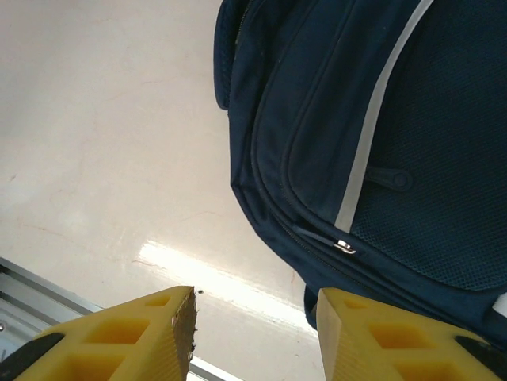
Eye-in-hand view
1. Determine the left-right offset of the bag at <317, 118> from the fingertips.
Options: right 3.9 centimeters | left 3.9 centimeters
right 3.9 centimeters
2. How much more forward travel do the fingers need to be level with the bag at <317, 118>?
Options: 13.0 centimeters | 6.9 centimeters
13.0 centimeters
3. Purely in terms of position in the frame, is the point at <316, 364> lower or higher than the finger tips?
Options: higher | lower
lower
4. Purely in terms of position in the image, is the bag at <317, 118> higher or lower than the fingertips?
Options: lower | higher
higher
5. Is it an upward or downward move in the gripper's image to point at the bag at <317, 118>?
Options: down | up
up
